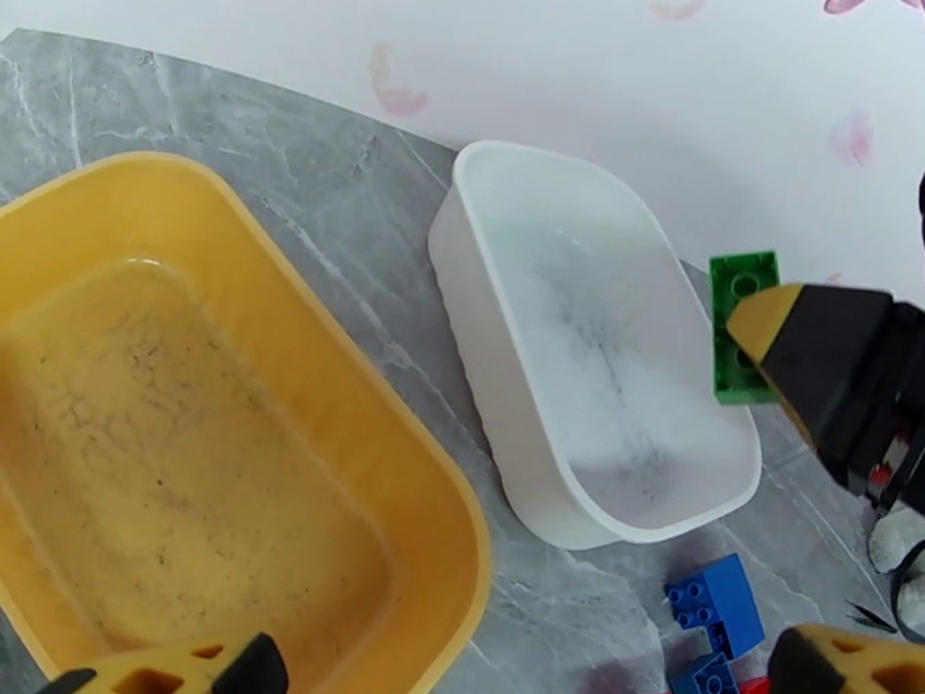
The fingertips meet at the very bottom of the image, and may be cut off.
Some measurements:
The fingertips would draw level with the bare yellow container at pixel (451,504) after a forward move of 10.8 cm.
Along the gripper's pointing direction, the white container at pixel (472,297) lies ahead of the fingertips by 22.2 cm.
For alignment with the white container at pixel (472,297), the direction of travel is left.
